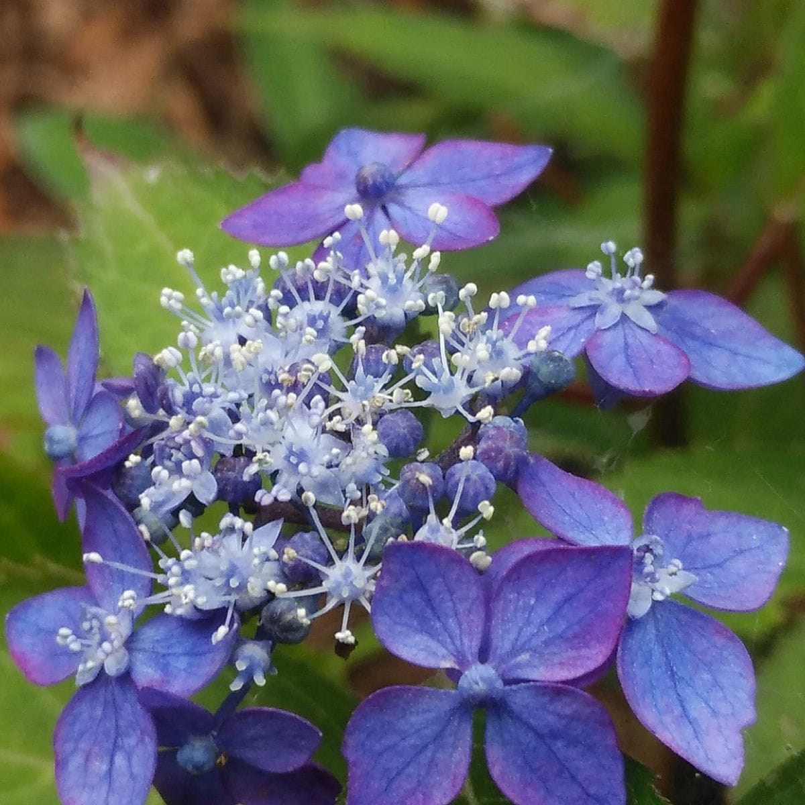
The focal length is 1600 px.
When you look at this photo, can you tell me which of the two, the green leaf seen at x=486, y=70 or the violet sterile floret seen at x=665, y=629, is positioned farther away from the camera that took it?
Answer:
green leaf
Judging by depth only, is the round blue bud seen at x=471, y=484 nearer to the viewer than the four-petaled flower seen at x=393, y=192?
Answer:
Yes.
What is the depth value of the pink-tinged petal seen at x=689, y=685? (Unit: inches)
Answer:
4.4
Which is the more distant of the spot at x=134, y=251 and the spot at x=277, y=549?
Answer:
spot at x=134, y=251
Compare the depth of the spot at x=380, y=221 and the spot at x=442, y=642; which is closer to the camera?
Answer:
spot at x=442, y=642
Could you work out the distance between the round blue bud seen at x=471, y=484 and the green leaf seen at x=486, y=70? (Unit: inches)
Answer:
4.9
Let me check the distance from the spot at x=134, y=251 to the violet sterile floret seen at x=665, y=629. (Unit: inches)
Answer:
2.6
